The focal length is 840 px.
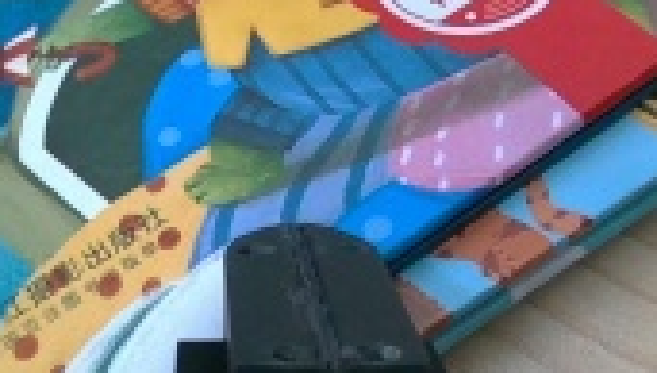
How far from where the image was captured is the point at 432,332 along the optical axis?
116 mm

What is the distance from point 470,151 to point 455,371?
3.5cm

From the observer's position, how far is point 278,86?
0.136 m

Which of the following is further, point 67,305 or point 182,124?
point 182,124

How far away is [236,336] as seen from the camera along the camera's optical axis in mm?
77

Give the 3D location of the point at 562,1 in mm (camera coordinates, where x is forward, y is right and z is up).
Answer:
(142, 37, 29)

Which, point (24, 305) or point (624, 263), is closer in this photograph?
point (24, 305)

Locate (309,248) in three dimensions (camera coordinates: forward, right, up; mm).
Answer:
(96, -2, -7)

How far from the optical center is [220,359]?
0.283 ft

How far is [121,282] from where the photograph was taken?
0.337ft

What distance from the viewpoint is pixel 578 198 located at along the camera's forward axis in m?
0.124

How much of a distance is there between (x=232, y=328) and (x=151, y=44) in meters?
0.077

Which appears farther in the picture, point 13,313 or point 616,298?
point 616,298

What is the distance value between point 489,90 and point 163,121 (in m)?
0.051

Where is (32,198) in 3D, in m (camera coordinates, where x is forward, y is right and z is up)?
(0.124, -0.046, -0.002)

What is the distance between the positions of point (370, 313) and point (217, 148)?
0.184ft

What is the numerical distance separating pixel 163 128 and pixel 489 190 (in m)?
0.050

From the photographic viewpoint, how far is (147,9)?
148 millimetres

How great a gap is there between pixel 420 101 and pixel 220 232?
0.042 metres

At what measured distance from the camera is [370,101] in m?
0.133

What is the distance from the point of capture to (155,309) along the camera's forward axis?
0.097m
